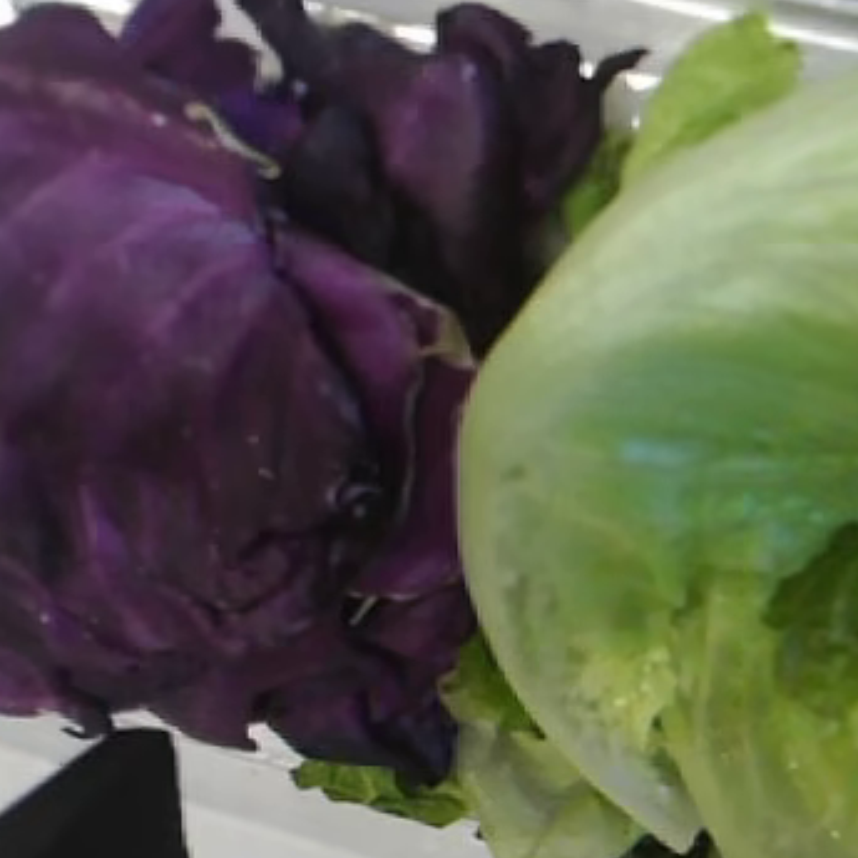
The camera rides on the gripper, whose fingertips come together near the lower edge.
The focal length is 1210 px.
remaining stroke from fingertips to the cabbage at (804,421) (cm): 2.0
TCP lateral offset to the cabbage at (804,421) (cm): right 2.3
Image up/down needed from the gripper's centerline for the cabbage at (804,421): up
